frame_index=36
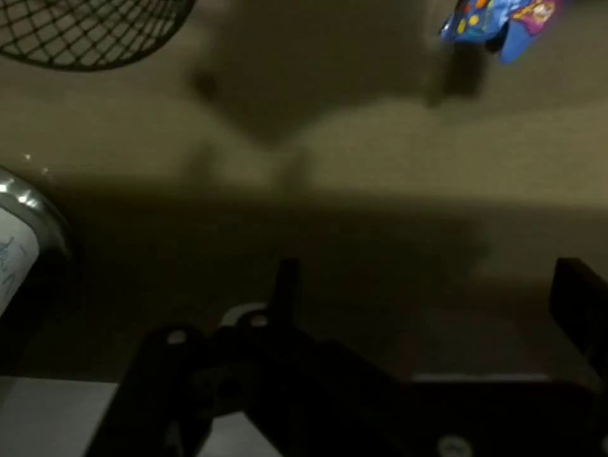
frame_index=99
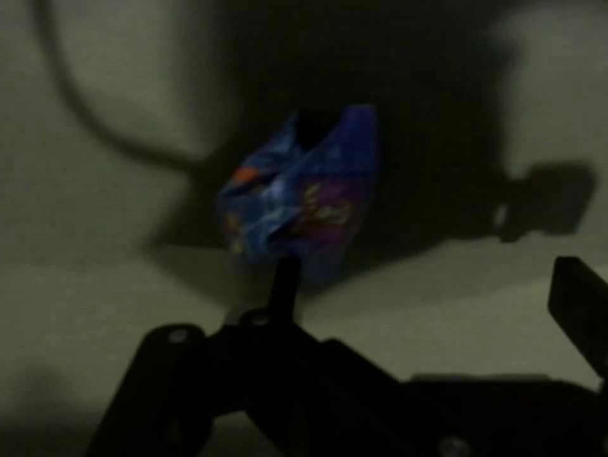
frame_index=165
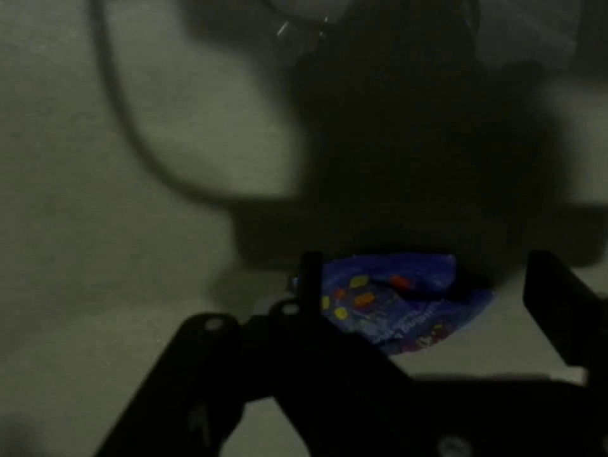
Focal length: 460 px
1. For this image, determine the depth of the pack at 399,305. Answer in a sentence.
It's 17.9 centimetres away.
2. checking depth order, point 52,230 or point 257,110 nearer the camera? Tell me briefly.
Point 257,110, I think.
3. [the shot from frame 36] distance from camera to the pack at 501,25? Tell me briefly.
26.5 centimetres or so.
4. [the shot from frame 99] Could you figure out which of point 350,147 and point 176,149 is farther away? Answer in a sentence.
Point 176,149 lies farther out.
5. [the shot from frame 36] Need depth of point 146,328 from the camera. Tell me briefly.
Approximately 56.6 centimetres.
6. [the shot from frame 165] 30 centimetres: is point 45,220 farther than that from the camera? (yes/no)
No
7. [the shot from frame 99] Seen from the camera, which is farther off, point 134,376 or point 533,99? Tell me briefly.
Looks like point 533,99.
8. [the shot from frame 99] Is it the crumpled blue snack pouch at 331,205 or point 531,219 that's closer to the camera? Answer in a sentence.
The crumpled blue snack pouch at 331,205 is closest.
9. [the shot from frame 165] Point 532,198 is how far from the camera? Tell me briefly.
Roughly 17.0 centimetres from the viewpoint.
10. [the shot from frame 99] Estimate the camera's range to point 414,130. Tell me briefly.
Around 16.3 centimetres.
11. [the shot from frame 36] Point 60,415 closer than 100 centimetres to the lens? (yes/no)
Yes
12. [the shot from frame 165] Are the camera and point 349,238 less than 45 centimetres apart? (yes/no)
Yes
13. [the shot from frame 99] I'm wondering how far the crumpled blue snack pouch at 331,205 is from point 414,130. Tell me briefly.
Close to 4.3 centimetres.
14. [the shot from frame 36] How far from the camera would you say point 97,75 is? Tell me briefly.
Roughly 35.3 centimetres from the viewpoint.
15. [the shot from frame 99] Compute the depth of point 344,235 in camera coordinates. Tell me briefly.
Roughly 16.0 centimetres.
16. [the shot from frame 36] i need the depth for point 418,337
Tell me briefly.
About 53.3 centimetres from the camera.
